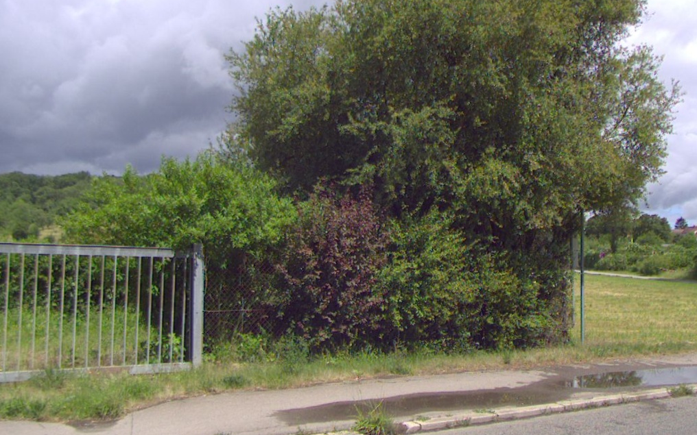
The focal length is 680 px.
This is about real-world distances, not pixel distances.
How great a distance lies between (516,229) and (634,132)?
3.45 meters

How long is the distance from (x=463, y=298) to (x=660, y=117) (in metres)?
5.27

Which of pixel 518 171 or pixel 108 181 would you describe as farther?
pixel 518 171

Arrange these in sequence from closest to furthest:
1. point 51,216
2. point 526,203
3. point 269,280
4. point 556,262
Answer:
point 51,216
point 269,280
point 526,203
point 556,262

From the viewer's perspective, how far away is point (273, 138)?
1373cm

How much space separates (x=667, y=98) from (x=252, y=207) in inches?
339

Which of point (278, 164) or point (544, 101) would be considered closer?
point (544, 101)

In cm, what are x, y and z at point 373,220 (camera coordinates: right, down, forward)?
(38, 5, 1041)

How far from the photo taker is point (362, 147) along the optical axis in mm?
12443

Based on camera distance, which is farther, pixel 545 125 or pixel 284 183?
pixel 284 183

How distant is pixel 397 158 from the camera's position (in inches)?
416

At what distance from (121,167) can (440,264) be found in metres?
5.32

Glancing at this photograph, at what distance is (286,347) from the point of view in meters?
9.90

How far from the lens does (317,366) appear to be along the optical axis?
355 inches

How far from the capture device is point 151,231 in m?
9.67

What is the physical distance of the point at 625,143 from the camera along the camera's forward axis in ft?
45.6

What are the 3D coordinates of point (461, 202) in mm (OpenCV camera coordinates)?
(1883, -242, 11312)

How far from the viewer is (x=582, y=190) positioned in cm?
1285

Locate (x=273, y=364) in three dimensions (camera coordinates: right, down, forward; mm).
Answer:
(-1014, 1899, 8982)

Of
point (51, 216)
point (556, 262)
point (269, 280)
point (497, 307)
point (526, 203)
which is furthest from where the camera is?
point (556, 262)

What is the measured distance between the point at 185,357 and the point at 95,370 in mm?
1255

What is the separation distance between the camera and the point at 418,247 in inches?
425

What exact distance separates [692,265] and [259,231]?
57534mm
